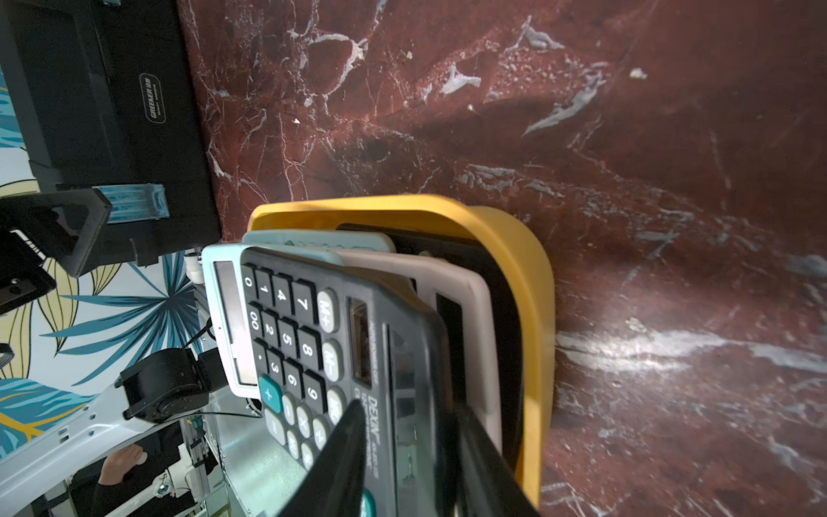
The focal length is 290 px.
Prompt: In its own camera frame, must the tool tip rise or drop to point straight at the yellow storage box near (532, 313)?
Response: Up.

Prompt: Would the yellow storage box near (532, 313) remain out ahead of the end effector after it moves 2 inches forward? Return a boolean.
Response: False

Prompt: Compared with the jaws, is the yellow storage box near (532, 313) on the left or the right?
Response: Right.

